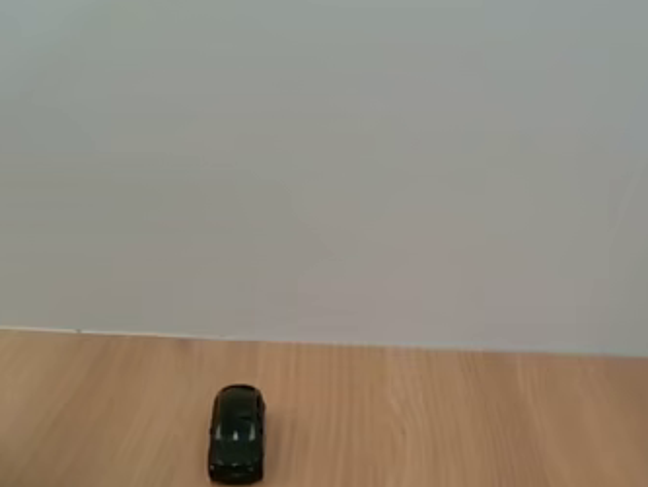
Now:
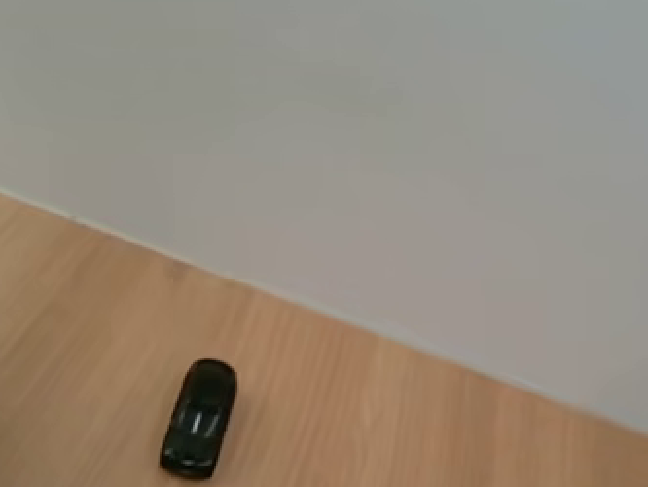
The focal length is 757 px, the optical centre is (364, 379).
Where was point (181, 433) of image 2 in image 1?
[224, 442]
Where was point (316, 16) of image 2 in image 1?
[238, 65]
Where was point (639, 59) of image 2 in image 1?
[511, 4]
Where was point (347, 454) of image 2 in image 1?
[385, 434]
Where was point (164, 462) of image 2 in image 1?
[214, 474]
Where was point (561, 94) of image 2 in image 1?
[460, 58]
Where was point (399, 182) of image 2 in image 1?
[353, 188]
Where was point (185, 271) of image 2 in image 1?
[191, 343]
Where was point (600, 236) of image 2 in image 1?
[542, 174]
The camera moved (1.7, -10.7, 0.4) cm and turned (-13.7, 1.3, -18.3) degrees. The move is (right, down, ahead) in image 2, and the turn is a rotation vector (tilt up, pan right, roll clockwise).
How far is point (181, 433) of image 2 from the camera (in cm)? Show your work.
Match in image 1: (224, 442)
Lens distortion: small
With the camera's turn undone = (224, 442) rotated by (13.7, -1.3, 18.3) degrees = (220, 212)
Shift in y = 212 - 433 = -221 px
Pixels from centre = 212 - 379 = -167 px
Depth = (focal length * move down - pixels from centre * move ahead) / shift = (757 * (-10.7) - (-167) * 0.4) / (-221) = (-8099.9 - (-66.8)) / (-221) = -8033.1 / (-221) = 36.3 cm
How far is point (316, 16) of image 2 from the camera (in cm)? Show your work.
Match in image 1: (238, 65)
Lens distortion: small
With the camera's turn undone = (238, 65) rotated by (13.7, -1.3, 18.3) degrees = (353, -206)
Shift in y = -206 - 16 = -222 px
Pixels from centre = -206 - 379 = -585 px
Depth = (focal length * move down - pixels from centre * move ahead) / shift = (757 * (-10.7) - (-585) * 0.4) / (-222) = (-8099.9 - (-234)) / (-222) = -7865.9 / (-222) = 35.4 cm
